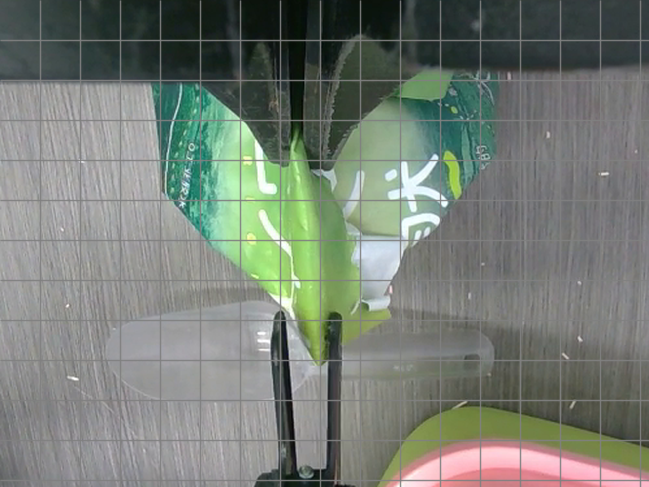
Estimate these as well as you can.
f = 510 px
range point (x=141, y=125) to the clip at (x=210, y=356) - 15.8 cm.
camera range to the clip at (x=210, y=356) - 34.5 cm.
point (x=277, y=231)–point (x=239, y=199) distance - 1.9 cm.
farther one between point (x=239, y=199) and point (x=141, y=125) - Point (x=141, y=125).
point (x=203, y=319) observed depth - 33.8 cm.
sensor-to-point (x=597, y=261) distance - 31.4 cm.
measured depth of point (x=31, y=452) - 38.2 cm.
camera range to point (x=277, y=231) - 16.3 cm.
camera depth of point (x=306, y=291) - 13.7 cm.
